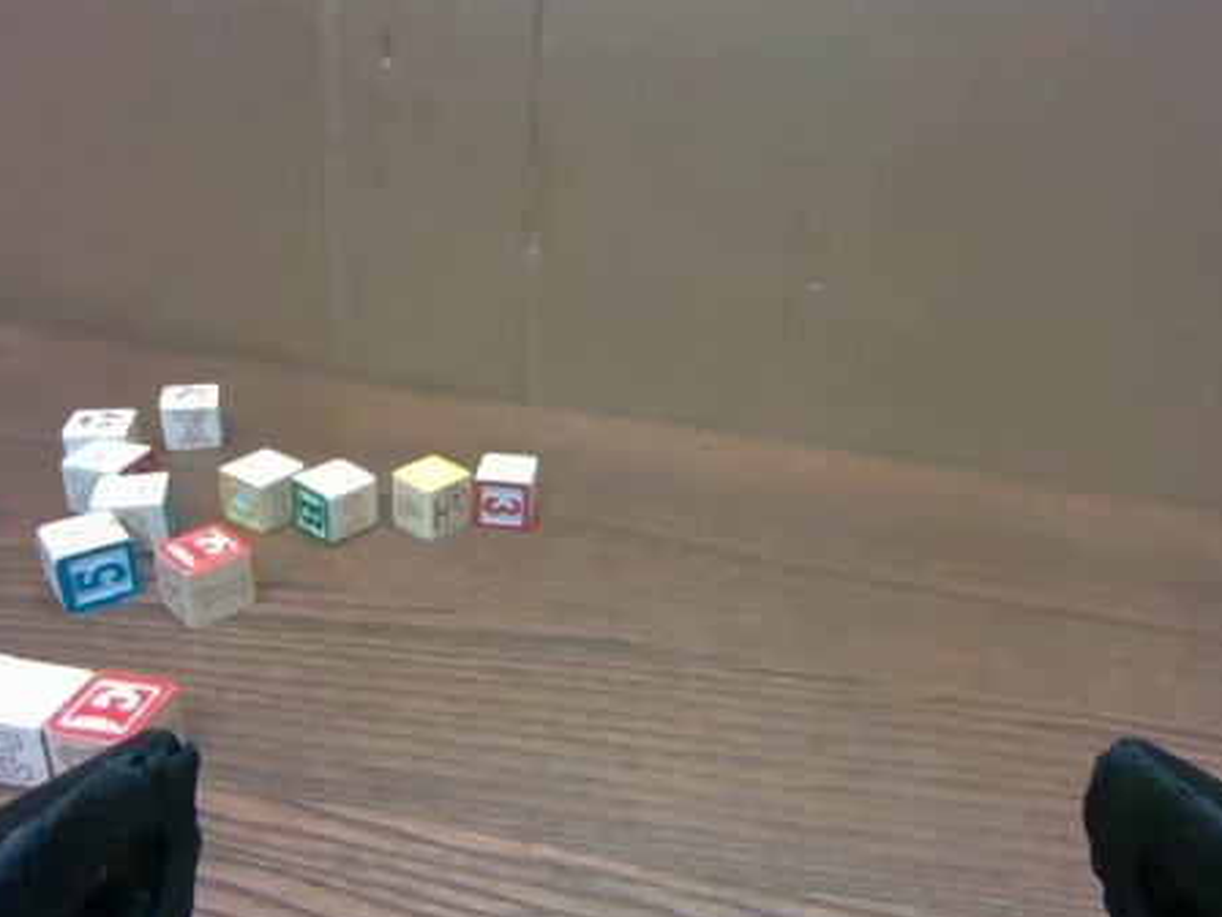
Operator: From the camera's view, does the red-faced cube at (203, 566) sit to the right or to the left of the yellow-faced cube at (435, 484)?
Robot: left
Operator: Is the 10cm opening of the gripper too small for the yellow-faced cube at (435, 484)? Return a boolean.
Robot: false
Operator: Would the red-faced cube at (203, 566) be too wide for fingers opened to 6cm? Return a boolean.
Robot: false
